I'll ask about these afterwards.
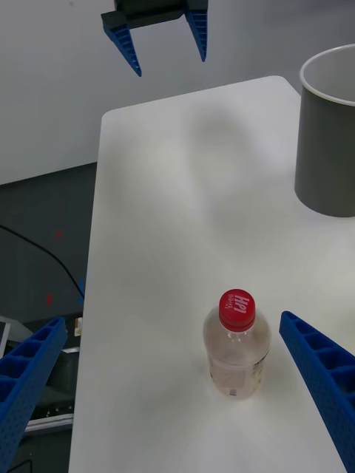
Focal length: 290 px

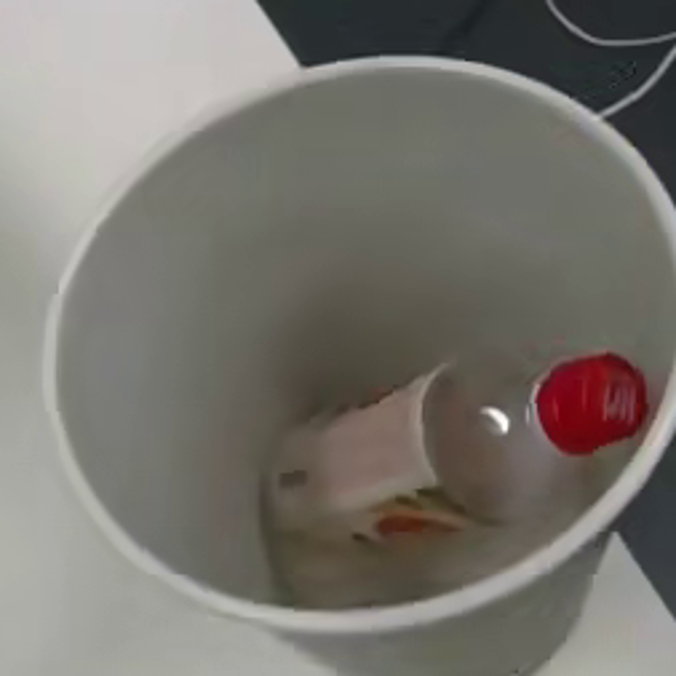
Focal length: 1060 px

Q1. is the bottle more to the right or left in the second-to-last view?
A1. right

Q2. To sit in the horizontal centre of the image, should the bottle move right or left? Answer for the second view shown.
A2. left

